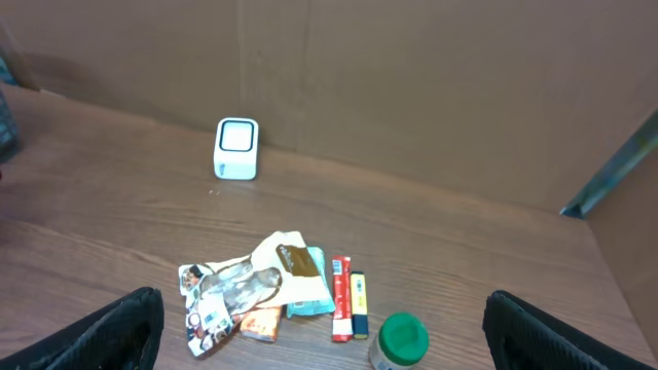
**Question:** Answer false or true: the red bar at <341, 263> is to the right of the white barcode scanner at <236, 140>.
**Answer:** true

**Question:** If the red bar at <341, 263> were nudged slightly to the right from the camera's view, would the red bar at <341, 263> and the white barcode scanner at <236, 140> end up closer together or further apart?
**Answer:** further apart

